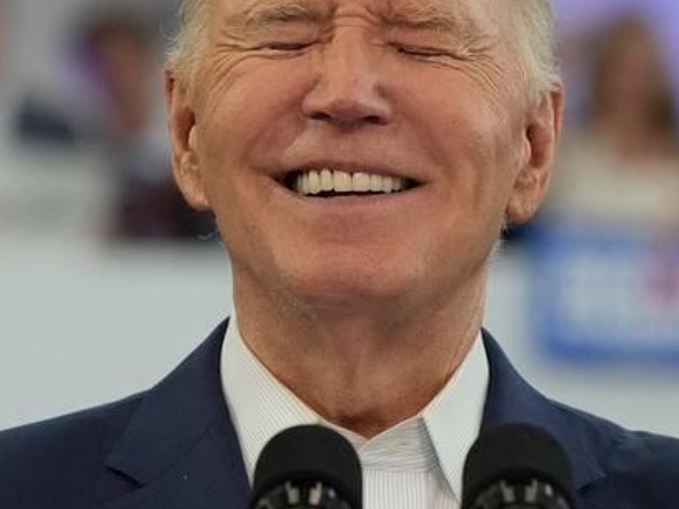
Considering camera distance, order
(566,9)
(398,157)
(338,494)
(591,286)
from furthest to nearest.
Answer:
(566,9), (591,286), (398,157), (338,494)

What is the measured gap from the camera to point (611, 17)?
12798 mm

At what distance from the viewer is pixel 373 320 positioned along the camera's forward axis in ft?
13.7

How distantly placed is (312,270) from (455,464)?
1.07 feet

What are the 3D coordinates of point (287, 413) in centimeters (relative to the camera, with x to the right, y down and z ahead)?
(-5, 14, 429)

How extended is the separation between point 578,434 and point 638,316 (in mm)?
6780

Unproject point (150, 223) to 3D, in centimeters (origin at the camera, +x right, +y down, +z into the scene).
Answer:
(-49, -8, 1235)

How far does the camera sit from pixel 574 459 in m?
4.23

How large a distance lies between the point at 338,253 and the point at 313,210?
0.14 feet

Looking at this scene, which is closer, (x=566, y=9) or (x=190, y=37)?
(x=190, y=37)

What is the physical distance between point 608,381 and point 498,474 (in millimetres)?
8009

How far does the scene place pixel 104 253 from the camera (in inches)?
452

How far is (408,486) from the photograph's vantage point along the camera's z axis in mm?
4282

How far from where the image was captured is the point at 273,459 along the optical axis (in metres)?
3.08

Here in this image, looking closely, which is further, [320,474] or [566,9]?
[566,9]

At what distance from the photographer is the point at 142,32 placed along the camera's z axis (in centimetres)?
1466

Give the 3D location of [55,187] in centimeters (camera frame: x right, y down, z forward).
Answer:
(-75, -18, 1269)

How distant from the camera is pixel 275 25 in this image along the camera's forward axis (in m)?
4.09

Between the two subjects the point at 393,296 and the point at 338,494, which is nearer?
the point at 338,494

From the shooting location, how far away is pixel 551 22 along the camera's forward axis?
14.7ft

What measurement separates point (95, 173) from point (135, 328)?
6.73 ft

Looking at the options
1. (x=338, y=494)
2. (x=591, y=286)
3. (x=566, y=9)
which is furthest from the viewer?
(x=566, y=9)

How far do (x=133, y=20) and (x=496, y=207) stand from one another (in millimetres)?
10586
